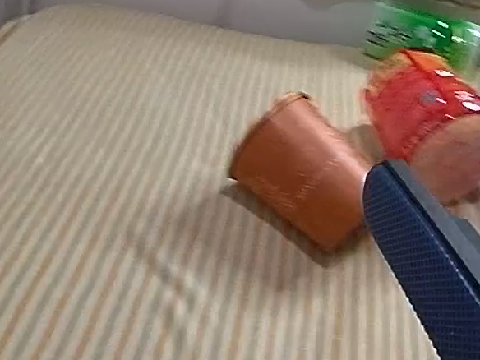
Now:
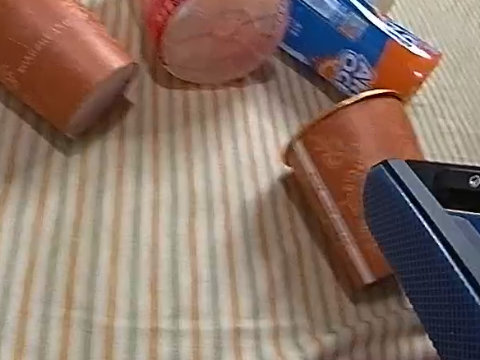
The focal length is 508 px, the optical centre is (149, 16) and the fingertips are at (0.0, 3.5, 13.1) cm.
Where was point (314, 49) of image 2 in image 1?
out of view
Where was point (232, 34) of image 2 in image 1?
[456, 162]
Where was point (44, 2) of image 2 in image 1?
[320, 140]
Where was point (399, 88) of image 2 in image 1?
out of view
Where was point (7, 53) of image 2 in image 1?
[288, 183]
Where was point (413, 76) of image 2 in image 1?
out of view
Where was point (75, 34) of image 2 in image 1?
[346, 167]
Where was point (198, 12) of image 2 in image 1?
[435, 145]
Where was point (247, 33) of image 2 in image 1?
[468, 161]
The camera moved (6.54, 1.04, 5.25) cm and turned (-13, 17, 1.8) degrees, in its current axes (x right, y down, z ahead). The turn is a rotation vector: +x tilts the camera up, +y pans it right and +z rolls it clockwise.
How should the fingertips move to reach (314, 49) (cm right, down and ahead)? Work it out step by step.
In image 1: out of view, so can't triangulate
Depth ≈ 31.7 cm
Right of the camera ≈ 10.7 cm
Down from the camera ≈ 2.2 cm
From the fingertips = (right, down, depth) - fingertips = (10.7, 2.2, 31.7) - (0.0, 3.5, 13.1) = (10.7, -1.3, 18.6) cm
If I closed now, would that point be between the fingertips? no
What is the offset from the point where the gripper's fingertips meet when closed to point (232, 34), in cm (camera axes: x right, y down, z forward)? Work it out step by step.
In image 1: (456, 162)
Lens distortion: too large to triangulate
Depth ≈ 28.9 cm
Right of the camera = (x - centre x) · depth / focal length = (232 - 149) · 28.9 / 508 = 4.7 cm
Down from the camera = (y - centre y) · depth / focal length = (34 - 16) · 28.9 / 508 = 1.0 cm
From the fingertips = (right, down, depth) - fingertips = (4.7, 1.0, 28.9) - (0.0, 3.5, 13.1) = (4.7, -2.5, 15.8) cm
If I closed now, would that point be between the fingertips? no
